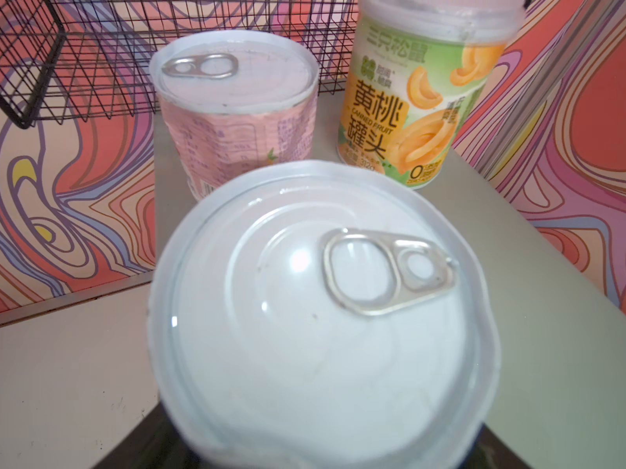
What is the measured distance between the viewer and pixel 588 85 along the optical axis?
50.5 cm

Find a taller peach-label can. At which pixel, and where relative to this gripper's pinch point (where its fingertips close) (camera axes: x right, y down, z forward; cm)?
(416, 93), offset (5.3, -11.2, 3.1)

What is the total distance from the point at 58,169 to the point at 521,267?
1.639 ft

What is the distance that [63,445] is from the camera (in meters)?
0.349

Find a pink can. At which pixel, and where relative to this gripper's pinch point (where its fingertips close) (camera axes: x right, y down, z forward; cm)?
(238,110), offset (-2.5, -9.4, 0.4)

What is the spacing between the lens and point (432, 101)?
0.419ft

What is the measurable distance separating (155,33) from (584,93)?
735 millimetres

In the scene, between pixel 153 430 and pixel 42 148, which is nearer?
pixel 153 430

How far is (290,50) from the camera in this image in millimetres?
134

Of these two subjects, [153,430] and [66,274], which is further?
[66,274]

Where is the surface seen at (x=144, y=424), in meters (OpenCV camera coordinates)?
(-0.041, 0.044, 0.064)

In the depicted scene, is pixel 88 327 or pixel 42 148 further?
pixel 88 327

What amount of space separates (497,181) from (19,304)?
108.4cm

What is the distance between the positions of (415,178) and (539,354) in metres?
0.101

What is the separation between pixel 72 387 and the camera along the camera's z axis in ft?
1.269

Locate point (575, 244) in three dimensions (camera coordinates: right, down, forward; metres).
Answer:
(0.572, 0.019, 0.588)

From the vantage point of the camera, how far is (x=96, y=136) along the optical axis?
33.0 cm

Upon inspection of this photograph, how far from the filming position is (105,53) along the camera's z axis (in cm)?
27.9

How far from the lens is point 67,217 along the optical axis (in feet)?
1.267
